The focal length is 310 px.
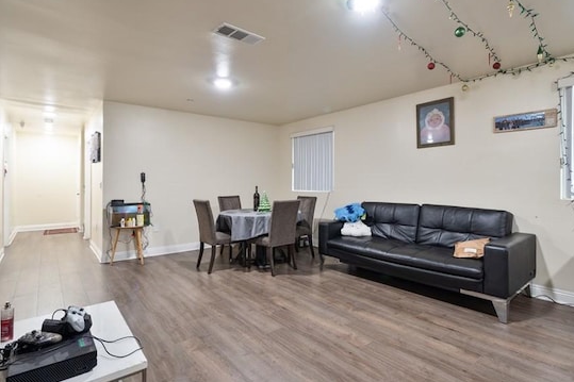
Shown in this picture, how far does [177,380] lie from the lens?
6.46 feet

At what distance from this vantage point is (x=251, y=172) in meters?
6.32

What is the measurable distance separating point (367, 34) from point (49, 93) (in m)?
4.26

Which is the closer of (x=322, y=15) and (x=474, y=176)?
(x=322, y=15)

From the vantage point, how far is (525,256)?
2.80m

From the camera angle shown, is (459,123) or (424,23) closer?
(424,23)

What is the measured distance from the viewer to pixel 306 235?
4.74 m

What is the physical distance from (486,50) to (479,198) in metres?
1.65

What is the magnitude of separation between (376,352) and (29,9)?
3.42 m

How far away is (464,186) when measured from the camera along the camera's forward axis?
3637mm

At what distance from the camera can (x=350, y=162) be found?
5.07m

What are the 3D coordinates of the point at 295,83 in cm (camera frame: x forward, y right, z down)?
(382, 12, -135)

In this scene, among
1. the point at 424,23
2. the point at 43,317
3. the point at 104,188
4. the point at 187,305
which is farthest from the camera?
the point at 104,188

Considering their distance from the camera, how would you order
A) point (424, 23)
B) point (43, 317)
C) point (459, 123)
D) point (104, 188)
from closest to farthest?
point (43, 317) < point (424, 23) < point (459, 123) < point (104, 188)

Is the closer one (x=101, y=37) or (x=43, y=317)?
(x=43, y=317)

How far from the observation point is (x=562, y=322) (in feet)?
8.23

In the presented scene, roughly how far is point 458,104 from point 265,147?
384 centimetres

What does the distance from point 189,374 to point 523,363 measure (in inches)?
84.9

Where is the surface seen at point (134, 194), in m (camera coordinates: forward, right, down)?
(5.01, -2.37, 0.04)

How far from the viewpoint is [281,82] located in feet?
12.4

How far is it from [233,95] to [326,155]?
202cm

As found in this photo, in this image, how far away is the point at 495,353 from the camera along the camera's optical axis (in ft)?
6.89

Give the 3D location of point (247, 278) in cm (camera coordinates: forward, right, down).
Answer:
(391, -47, 107)
